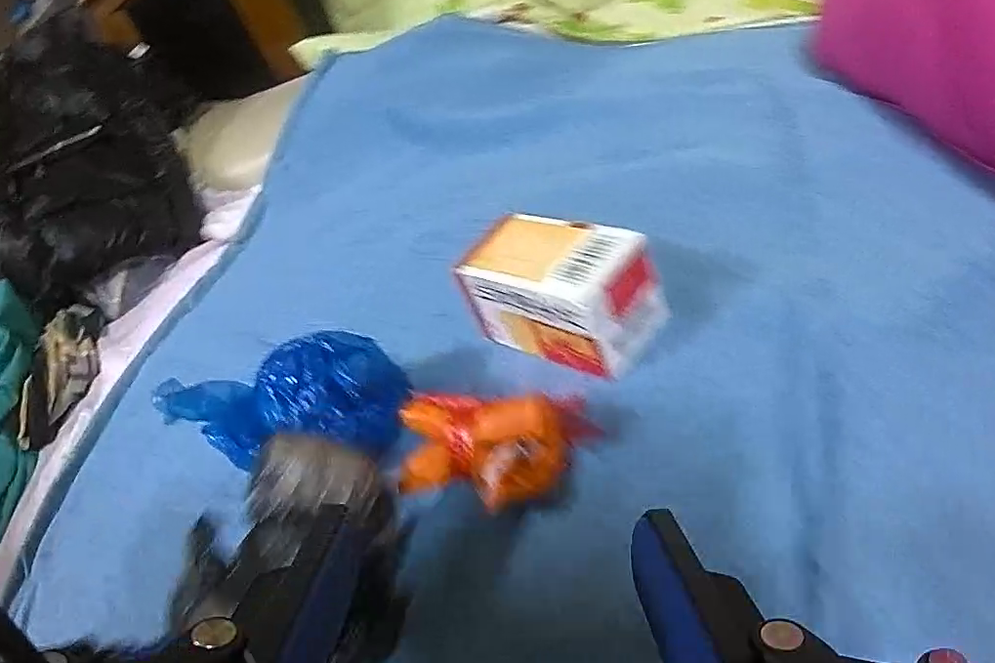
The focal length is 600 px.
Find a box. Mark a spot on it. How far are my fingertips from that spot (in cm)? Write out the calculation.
Where the fingertips would meet: at (493, 523), depth ~ 12.9 cm
Box: at (567, 292), depth ~ 23.5 cm
Forward = object depth - fingertip depth = 23.5 - 12.9 = 10.6 cm
Right of the fingertips ~ 3.0 cm
Down from the fingertips ~ -6.2 cm
Straight-line distance = sqrt(forward**2 + right**2 + down**2) = sqrt(10.6**2 + 3.0**2 + (-6.2)**2) = 12.6 cm
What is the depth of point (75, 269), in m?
0.576
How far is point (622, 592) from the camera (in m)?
0.188
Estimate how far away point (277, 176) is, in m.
0.613
